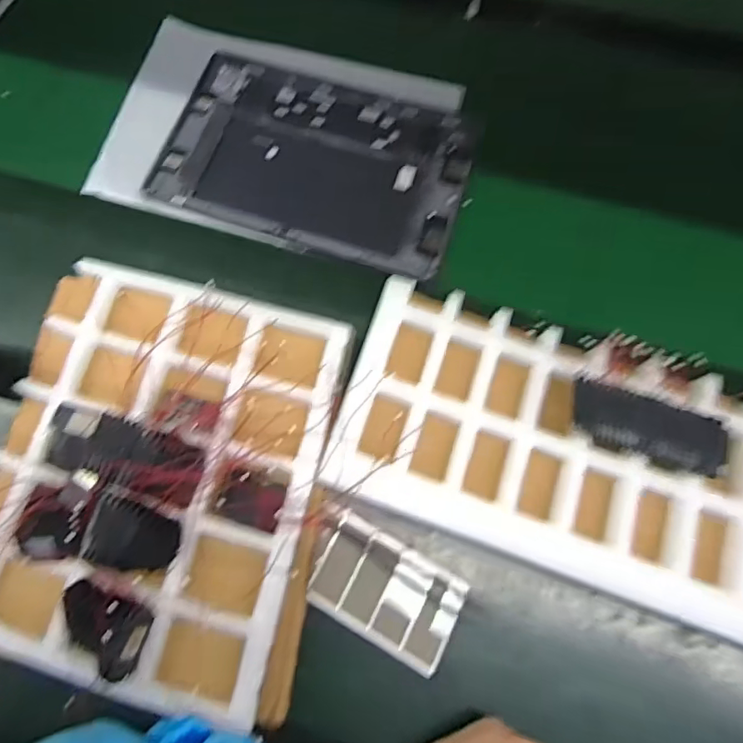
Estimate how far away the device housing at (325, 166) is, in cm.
49.5
